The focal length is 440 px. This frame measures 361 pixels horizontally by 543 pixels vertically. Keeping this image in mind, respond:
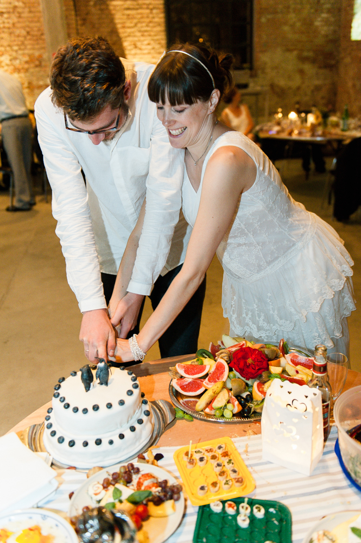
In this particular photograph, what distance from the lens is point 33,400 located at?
9.49 ft

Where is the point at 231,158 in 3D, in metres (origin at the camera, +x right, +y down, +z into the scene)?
(0.17, -0.37, 1.44)

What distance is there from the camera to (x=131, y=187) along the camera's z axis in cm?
179

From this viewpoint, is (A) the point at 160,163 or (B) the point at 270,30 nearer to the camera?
(A) the point at 160,163

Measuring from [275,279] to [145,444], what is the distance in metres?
0.88

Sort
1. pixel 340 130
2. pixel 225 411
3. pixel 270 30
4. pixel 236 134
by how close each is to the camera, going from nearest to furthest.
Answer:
pixel 225 411, pixel 236 134, pixel 340 130, pixel 270 30

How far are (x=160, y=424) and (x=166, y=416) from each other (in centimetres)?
4

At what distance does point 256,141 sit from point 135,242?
6227mm

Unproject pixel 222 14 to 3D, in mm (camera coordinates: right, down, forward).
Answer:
(1026, -6222, 10625)

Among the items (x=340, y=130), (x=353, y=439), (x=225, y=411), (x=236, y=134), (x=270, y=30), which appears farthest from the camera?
(x=270, y=30)

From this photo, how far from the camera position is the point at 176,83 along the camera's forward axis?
1416 mm

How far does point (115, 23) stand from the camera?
1044 centimetres

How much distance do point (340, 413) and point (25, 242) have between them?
5.32 m

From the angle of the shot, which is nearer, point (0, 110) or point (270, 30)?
point (0, 110)

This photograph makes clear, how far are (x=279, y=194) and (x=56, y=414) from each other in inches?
43.2

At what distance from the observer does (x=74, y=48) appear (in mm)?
1372

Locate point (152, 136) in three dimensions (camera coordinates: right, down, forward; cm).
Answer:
(-11, -53, 172)

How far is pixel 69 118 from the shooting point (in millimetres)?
1446

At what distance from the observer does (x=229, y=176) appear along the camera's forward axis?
1434 mm

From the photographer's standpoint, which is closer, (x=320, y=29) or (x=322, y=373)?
(x=322, y=373)

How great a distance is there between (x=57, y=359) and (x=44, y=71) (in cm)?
867

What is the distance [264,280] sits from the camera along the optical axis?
1.78 metres

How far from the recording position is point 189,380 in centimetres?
138
